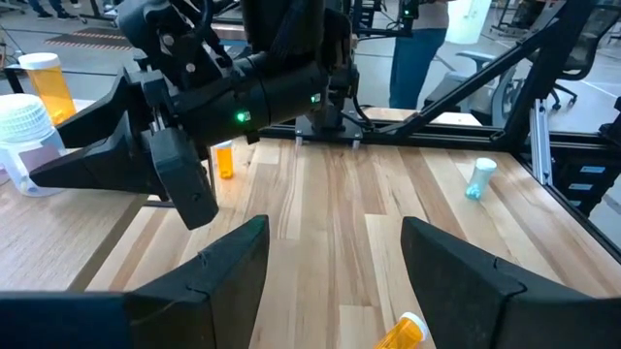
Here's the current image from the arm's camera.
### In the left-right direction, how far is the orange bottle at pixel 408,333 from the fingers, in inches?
Right by 3.1 inches.

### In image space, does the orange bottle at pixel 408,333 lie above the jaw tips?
No.

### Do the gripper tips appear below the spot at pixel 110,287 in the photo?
No.

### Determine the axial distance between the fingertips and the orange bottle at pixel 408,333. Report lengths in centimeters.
12.3 centimeters.

